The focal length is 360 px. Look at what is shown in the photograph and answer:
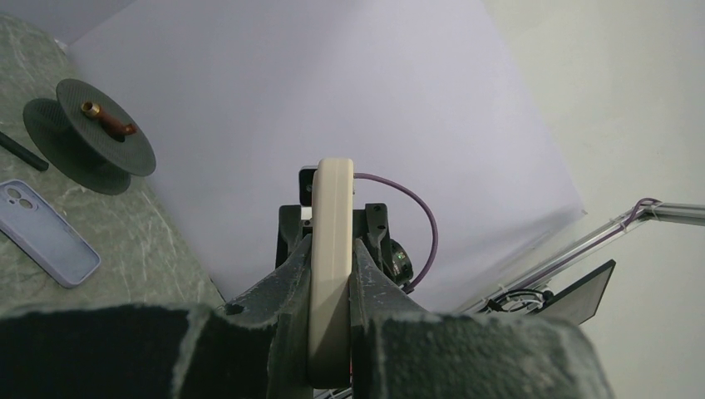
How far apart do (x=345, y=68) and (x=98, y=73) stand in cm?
56.8

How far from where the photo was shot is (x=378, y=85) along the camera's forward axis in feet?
2.756

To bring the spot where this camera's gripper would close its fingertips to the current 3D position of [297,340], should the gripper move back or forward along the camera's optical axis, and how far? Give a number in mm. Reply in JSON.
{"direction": "back", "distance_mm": 71}

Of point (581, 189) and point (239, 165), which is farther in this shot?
point (581, 189)

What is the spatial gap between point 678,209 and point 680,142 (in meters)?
0.355

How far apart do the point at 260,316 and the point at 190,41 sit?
2.980 ft

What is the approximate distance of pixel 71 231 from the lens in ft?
1.654

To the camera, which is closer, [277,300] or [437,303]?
[277,300]

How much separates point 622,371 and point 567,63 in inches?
33.46

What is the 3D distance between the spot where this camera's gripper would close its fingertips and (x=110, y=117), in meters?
0.644

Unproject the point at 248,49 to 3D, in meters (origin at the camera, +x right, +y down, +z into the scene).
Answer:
(-0.235, -0.348, 0.817)

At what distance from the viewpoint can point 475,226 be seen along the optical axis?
886 mm

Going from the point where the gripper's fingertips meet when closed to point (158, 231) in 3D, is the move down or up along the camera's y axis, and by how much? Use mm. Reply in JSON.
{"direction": "down", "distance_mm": 42}

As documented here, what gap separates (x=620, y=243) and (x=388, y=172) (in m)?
0.661

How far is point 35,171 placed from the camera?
1.681ft

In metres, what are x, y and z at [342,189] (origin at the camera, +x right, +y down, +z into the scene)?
(-0.003, -0.004, 0.117)

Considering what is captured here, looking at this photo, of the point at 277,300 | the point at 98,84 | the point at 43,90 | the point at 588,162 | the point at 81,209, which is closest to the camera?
the point at 277,300

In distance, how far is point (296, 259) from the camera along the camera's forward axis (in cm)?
11.2

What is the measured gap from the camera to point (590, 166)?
3.055 feet

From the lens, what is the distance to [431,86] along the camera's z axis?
85.1 cm

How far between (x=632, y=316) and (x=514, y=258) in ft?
1.313

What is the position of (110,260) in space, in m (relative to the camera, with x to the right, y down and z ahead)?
(-0.371, 0.090, 0.546)

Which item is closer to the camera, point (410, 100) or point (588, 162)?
point (410, 100)

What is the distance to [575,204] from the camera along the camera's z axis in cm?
91.4

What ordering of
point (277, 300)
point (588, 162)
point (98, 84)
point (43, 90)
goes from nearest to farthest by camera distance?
point (277, 300) < point (43, 90) < point (98, 84) < point (588, 162)

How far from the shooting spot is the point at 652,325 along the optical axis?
97.8 cm

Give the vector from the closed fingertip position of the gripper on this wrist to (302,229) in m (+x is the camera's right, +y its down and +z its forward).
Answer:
(-0.038, 0.007, 0.170)
